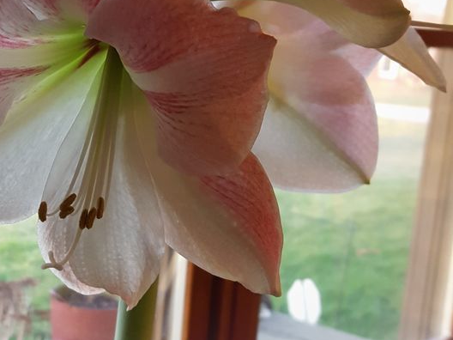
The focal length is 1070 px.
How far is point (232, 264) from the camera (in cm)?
42.3
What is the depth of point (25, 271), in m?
0.785
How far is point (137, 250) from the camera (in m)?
0.444
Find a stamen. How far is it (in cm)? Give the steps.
Position in the image: (92, 163)
Edges: (58, 269), (116, 53)
Apparent size = √((116 − 58)² + (269 − 53)²) = 224 px
Physical size ≈ 9.2 cm
Distance = focal length × physical size ÷ apparent size = 1070 × 9.2 ÷ 224 = 43.9 cm
